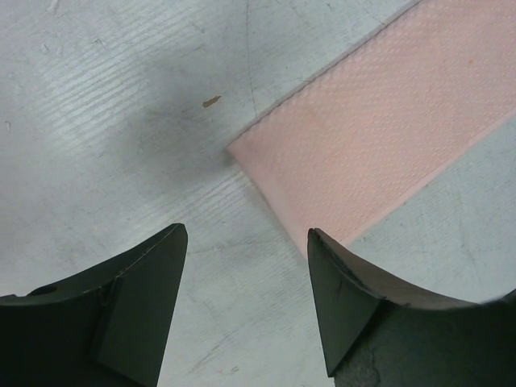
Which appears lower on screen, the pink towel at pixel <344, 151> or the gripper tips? The gripper tips.
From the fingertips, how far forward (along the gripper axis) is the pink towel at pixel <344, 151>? About 9.7 cm.
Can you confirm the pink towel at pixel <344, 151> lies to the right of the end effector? Yes.
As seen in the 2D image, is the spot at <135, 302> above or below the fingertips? Below.
